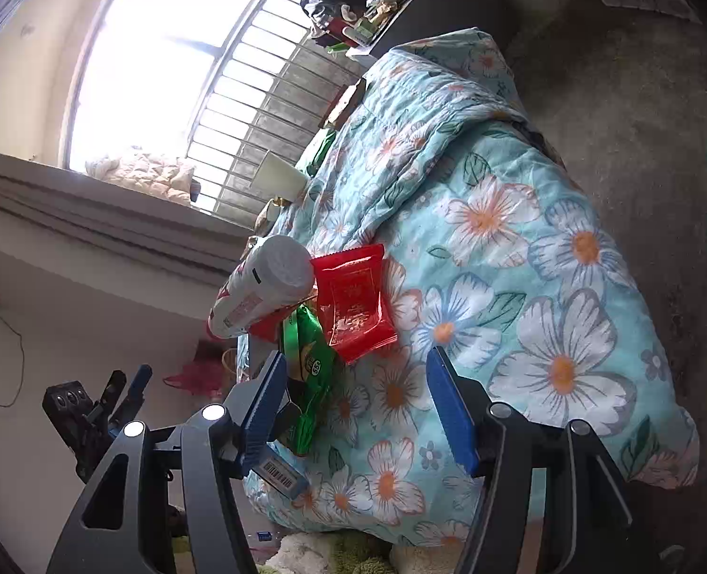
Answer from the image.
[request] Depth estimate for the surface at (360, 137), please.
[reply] 32.0 cm
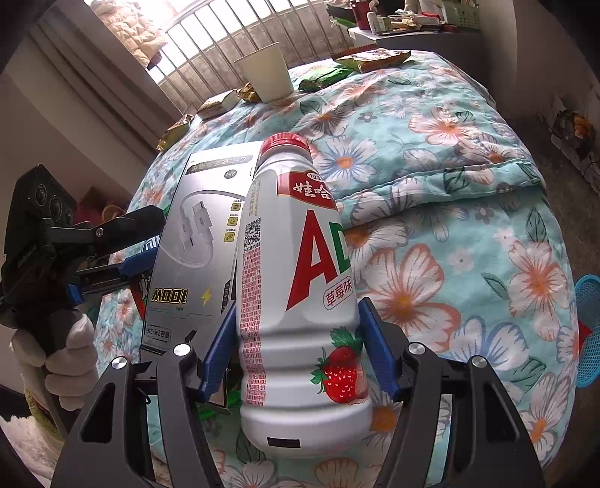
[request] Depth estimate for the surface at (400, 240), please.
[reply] 14.4 cm
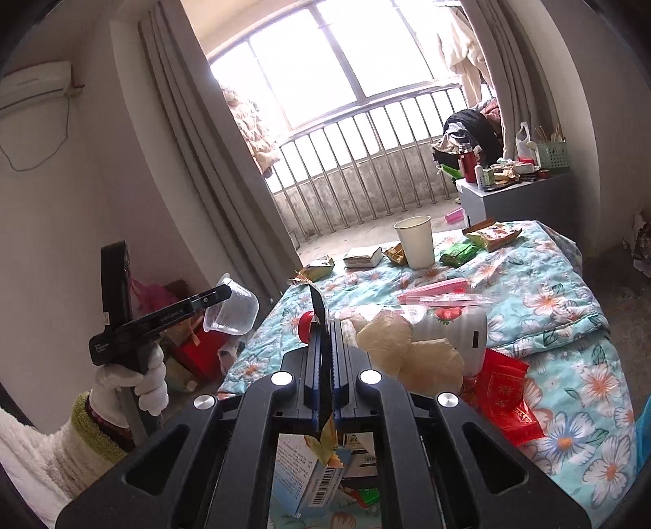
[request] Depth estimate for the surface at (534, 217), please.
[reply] 79.5 cm
